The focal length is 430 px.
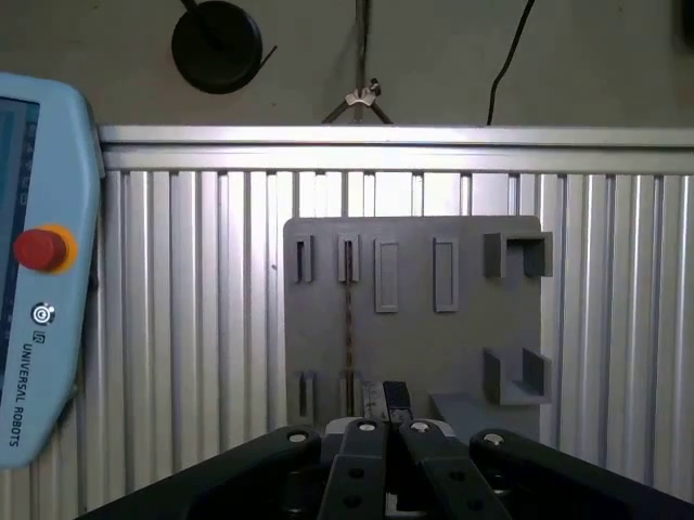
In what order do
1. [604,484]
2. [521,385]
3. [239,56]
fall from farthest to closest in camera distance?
[239,56] > [521,385] > [604,484]

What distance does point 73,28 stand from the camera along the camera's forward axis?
3.765 feet

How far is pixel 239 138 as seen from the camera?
1.130ft

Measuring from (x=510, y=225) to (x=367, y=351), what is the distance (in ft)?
0.500

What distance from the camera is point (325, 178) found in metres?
0.350

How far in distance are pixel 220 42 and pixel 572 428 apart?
1145 mm

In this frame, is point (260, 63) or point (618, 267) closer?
point (618, 267)

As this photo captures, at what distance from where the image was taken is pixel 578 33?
1.118m

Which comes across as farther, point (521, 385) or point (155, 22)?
point (155, 22)

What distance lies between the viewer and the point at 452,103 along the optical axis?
112.7 centimetres

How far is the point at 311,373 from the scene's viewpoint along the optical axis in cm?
34.3

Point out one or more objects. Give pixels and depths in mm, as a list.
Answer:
- grey holder plate (455, 337): 344 mm
- red button (42, 247): 297 mm

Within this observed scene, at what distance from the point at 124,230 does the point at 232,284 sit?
10.0cm

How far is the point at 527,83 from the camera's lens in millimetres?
1124

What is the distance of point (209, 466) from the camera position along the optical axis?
0.091 metres

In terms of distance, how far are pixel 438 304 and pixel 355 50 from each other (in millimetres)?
990

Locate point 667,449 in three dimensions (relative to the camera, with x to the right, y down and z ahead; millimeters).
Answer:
(267, 154, 354)

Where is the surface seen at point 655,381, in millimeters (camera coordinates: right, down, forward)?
(256, 98, 353)
